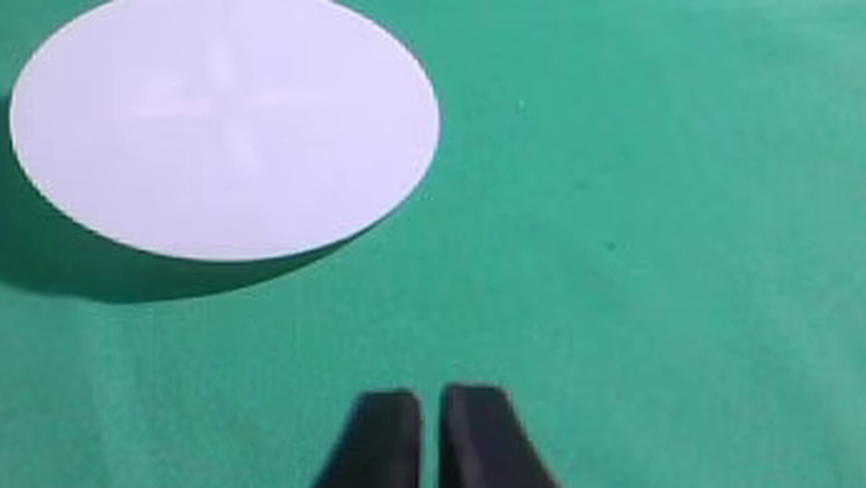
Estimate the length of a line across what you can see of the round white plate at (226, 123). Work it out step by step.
Actual size ≈ 11.7 cm
Opposite edges: (11, 121), (439, 121)
Size in the image = 439 - 11 = 428 px
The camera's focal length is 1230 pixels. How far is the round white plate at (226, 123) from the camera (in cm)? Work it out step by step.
Distance from the camera = focal length × actual size / size in the image = 1230 × 11.7 / 428 = 33.6 cm
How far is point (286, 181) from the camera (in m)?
0.325
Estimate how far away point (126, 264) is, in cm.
31.0
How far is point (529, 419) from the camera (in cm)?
27.0
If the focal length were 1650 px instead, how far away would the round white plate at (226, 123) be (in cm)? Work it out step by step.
Distance from the camera = focal length × actual size / size in the image = 1650 × 11.7 / 428 = 45.1 cm
